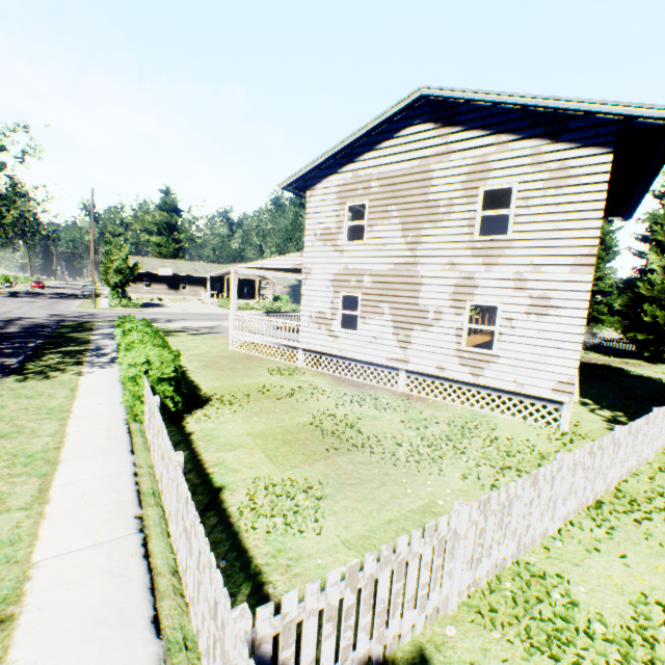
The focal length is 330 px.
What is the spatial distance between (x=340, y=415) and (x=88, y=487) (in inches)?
233

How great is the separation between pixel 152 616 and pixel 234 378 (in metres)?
9.40

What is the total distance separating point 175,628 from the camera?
332cm

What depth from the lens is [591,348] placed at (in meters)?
27.2

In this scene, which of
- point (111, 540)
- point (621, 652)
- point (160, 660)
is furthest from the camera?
point (111, 540)

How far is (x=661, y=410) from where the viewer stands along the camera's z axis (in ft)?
25.9

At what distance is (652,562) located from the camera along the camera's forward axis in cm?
474

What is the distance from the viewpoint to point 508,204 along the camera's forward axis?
1505cm

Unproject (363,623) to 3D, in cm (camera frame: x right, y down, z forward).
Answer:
(27, 259, 295)

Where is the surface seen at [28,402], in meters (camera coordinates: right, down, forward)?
(-7.98, 1.84, 8.73)

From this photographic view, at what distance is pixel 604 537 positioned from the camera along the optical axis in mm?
5195

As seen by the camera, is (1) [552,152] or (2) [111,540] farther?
(1) [552,152]

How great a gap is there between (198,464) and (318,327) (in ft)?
28.3

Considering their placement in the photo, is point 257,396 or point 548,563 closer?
point 548,563

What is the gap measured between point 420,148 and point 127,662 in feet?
43.8

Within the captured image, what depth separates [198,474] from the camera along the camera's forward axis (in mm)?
6176

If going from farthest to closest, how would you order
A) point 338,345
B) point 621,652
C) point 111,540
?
point 338,345, point 111,540, point 621,652

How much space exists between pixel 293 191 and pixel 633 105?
1152 centimetres

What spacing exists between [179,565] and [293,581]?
1.40 meters

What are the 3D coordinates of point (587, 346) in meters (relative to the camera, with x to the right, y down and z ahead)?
(21.06, 1.16, 27.45)

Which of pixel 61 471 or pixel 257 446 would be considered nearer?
pixel 61 471

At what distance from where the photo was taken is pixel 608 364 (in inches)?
848

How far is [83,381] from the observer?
1073cm
